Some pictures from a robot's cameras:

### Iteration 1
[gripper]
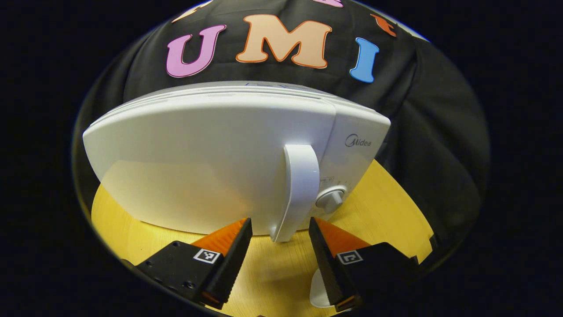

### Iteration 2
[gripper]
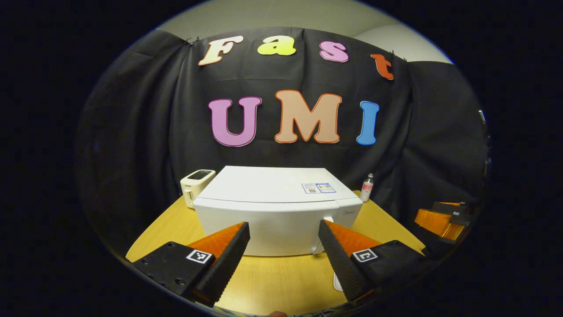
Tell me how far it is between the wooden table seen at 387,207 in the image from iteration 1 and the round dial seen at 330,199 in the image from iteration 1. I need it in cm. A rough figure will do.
29cm
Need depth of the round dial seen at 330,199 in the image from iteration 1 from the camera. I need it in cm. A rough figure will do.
15cm
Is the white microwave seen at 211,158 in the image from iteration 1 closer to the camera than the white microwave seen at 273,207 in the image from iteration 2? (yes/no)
Yes
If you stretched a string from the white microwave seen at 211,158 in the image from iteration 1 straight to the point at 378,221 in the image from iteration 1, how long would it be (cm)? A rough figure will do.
37cm
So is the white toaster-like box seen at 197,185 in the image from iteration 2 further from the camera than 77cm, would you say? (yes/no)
No
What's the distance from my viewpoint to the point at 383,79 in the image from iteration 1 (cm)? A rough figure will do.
42cm
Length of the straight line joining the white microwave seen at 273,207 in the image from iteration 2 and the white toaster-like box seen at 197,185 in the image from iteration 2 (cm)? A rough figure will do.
43cm
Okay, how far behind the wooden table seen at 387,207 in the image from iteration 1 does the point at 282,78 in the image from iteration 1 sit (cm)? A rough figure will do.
15cm
